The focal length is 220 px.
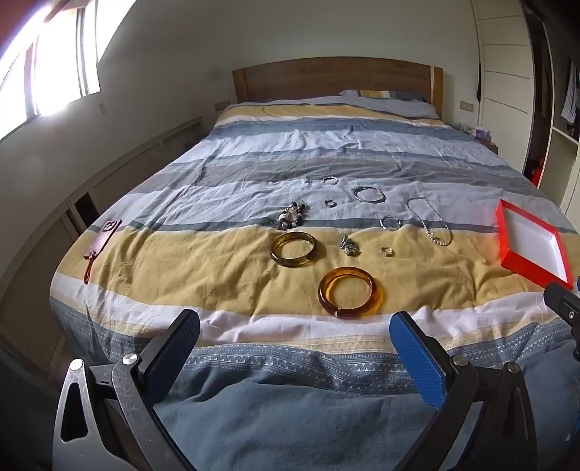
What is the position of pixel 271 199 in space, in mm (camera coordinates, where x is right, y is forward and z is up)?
(-52, 482, 104)

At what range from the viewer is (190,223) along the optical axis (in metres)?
0.449

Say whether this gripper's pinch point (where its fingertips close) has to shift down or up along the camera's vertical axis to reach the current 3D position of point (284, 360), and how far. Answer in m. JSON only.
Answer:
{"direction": "down", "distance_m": 0.078}

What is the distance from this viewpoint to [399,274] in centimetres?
28.5

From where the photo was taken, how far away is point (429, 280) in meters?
0.272

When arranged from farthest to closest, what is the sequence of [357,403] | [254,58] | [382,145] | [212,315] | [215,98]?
[215,98] → [254,58] → [382,145] → [212,315] → [357,403]

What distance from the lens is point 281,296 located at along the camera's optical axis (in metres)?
0.294

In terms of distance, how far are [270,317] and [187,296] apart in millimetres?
135

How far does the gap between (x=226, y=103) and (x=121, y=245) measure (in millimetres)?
1976

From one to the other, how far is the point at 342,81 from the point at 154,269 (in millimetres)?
1929

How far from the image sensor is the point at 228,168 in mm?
678

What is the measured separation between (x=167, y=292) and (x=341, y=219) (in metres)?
0.335

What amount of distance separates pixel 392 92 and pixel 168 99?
6.171ft

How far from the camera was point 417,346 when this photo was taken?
0.250ft

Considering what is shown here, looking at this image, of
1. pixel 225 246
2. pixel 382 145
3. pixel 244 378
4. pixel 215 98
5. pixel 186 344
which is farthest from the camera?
pixel 215 98

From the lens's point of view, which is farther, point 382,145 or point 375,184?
point 382,145

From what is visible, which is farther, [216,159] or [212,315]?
[216,159]

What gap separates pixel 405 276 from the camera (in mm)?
280

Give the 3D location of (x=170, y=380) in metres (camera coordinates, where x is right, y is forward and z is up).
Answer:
(-0.050, 0.068, -0.054)

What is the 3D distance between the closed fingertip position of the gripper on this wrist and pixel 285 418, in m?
0.105

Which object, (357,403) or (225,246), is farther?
(225,246)

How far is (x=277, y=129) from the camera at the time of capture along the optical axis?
1.070 metres

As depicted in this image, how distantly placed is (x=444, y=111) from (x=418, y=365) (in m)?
2.354

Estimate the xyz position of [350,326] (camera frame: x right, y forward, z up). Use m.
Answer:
(0.063, 0.236, -0.091)

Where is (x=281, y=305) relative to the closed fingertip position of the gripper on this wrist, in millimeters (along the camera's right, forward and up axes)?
(-18, 154, -42)

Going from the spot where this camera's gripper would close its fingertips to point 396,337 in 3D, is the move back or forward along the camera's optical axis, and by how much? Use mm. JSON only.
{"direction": "back", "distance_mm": 32}

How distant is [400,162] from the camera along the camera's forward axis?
0.615m
